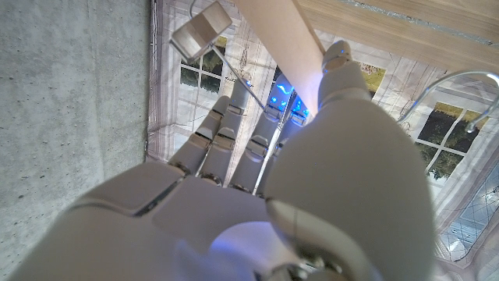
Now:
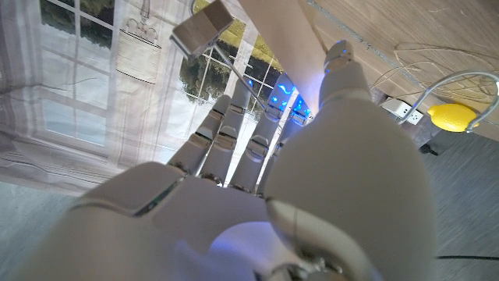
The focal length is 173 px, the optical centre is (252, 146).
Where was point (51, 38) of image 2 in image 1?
[184, 91]
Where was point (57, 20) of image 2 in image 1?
[188, 79]
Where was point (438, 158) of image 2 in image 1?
out of view
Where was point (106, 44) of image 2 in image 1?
[215, 89]
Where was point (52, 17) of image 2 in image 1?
[186, 78]
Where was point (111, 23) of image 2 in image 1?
[220, 74]
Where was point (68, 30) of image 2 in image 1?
[193, 84]
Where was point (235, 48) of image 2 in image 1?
hidden
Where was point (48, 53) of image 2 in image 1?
[181, 101]
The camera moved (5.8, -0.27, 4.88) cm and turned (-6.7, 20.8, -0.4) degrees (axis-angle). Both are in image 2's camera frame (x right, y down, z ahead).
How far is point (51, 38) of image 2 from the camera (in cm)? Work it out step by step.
In image 1: (184, 91)
Lens distortion: small, but non-square pixels can throw off triangulation
Depth: about 48.6 cm
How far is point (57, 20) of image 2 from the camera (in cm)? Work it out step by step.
In image 1: (188, 79)
Lens distortion: small, but non-square pixels can throw off triangulation
Depth: about 47.2 cm
